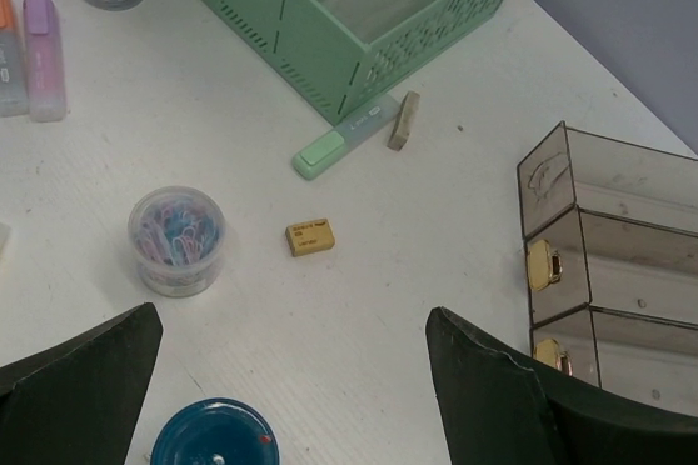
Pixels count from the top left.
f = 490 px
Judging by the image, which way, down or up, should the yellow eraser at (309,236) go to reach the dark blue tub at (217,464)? Down.
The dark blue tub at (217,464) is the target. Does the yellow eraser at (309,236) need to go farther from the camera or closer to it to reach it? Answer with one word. Closer.
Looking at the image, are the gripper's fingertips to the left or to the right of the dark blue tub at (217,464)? Right.
